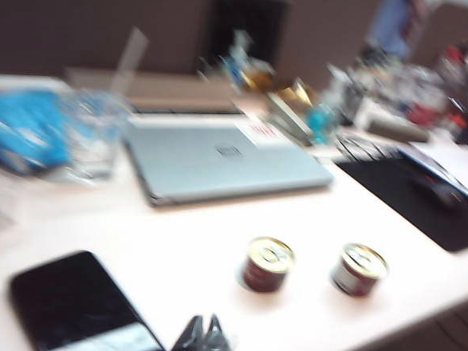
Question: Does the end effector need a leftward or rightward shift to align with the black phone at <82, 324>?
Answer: Left

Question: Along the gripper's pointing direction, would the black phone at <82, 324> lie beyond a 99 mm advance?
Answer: Yes

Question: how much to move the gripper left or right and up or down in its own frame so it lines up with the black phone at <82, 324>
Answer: Left by 129 mm, down by 179 mm

